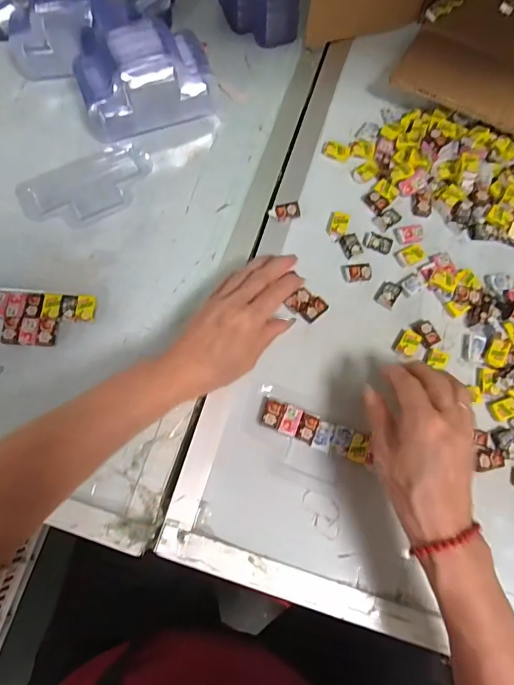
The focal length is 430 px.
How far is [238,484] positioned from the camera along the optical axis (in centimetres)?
38.0

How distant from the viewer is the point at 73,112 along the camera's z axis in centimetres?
49.5

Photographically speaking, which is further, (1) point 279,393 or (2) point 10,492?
(1) point 279,393

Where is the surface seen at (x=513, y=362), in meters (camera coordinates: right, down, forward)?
(0.250, 0.019, 0.415)

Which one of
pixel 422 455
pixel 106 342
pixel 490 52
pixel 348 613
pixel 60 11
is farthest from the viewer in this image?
pixel 490 52

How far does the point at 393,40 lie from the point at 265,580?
0.629m

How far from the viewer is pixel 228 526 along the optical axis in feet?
1.213

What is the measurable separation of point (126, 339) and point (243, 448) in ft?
0.500

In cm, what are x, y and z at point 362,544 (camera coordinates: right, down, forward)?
(9.1, 17.4, 36.8)

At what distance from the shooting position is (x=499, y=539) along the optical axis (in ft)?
1.220

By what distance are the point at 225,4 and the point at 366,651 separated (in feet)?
2.545

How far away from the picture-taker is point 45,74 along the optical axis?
0.483 m

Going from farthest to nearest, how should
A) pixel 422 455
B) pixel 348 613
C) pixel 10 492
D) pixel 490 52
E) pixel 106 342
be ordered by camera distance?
pixel 490 52 → pixel 106 342 → pixel 348 613 → pixel 422 455 → pixel 10 492

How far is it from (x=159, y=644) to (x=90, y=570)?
0.486ft

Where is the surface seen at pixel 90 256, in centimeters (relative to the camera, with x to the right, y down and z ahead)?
(-17.2, -8.9, 44.1)

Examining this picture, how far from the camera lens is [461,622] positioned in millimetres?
260

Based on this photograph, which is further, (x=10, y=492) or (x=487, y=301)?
(x=487, y=301)

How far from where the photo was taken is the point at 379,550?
0.368m

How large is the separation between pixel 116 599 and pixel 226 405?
28.0 cm

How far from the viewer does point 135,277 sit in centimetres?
43.0

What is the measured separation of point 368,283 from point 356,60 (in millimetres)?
302

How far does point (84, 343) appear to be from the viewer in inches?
16.15

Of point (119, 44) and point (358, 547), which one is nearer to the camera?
point (358, 547)
